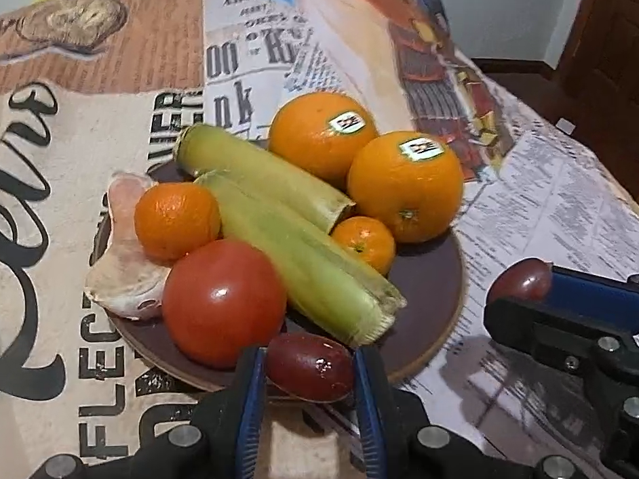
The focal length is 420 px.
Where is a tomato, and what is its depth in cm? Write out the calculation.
Pixel: (222, 302)
Opposite edges: (171, 336), (273, 268)
Apparent size = √((273 - 171)² + (336 - 268)²) = 123 px
Real size ≈ 4.6 cm
Depth = focal length · real size / apparent size = 420 · 4.6 / 123 = 15.7 cm
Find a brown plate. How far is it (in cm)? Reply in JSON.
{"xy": [430, 275], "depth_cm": 21.2}
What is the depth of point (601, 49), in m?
1.451
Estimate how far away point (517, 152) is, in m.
0.305
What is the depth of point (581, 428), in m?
0.170
